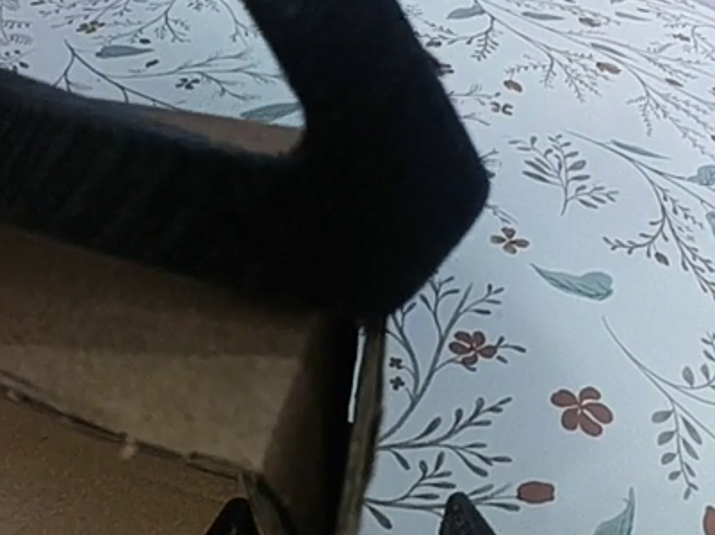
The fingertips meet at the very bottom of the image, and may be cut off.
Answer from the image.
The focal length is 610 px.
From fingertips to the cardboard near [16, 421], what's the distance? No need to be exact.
The fingertips are 4 inches from the cardboard near [16, 421].
